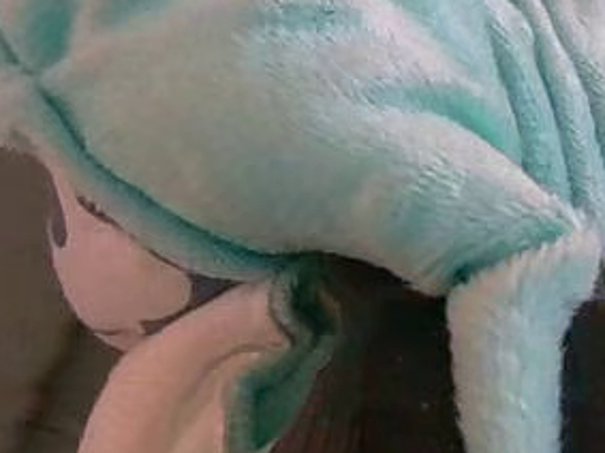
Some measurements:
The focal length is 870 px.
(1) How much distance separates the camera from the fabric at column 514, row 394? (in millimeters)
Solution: 63 millimeters
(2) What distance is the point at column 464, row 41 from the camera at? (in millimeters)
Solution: 103 millimeters
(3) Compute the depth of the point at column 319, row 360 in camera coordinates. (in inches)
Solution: 3.9 inches
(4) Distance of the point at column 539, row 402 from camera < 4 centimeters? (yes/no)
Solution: no
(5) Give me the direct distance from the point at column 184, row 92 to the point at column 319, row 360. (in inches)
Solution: 1.3 inches
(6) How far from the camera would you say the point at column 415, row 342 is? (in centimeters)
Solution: 7.0 centimeters
